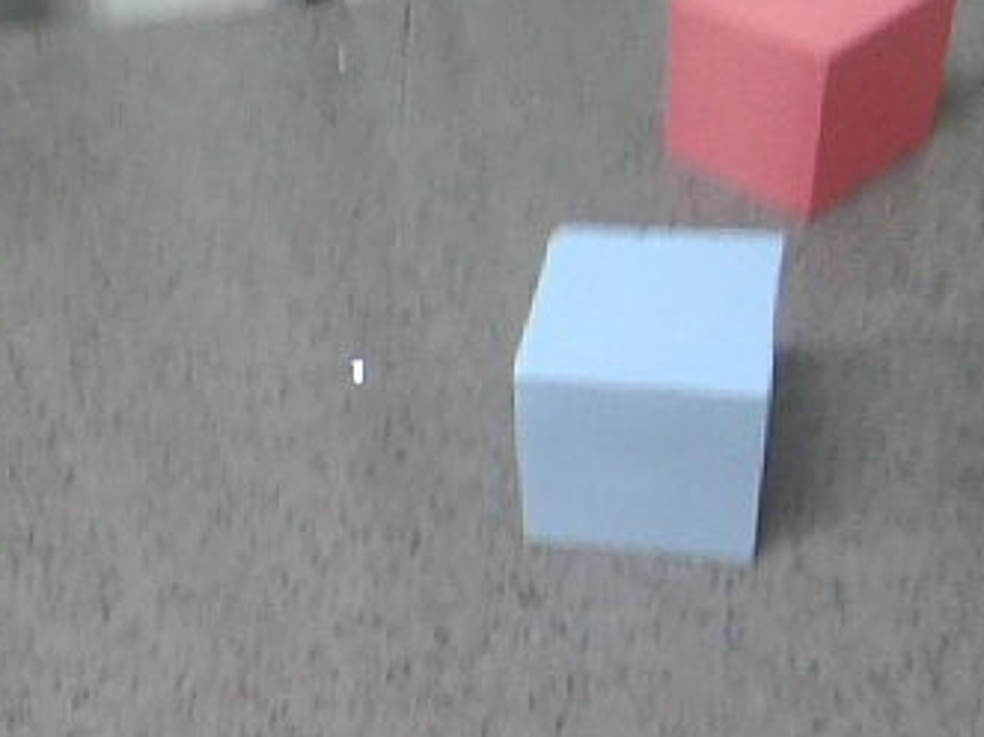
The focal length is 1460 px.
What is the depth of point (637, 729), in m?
0.35
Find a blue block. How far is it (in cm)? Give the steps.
Pixel: (646, 355)
Endpoints: (627, 548), (656, 231)
Size in the image = sqrt((656 - 627)^2 + (548 - 231)^2) = 318 px
Real size: about 8.3 cm
Depth = focal length * real size / size in the image = 1460 * 8.3 / 318 = 38.1 cm
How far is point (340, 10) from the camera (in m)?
0.60
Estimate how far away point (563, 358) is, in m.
0.36
